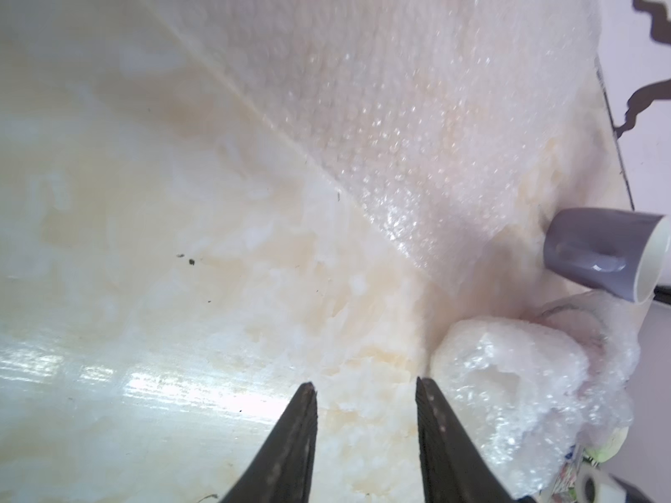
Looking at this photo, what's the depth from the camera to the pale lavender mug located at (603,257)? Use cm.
25.2 centimeters

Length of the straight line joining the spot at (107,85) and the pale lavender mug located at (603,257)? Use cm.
38.2 centimeters

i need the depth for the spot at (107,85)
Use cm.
11.6 centimeters

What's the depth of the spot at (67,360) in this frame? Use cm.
13.3 centimeters

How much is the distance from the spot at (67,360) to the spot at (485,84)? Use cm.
28.7 centimeters

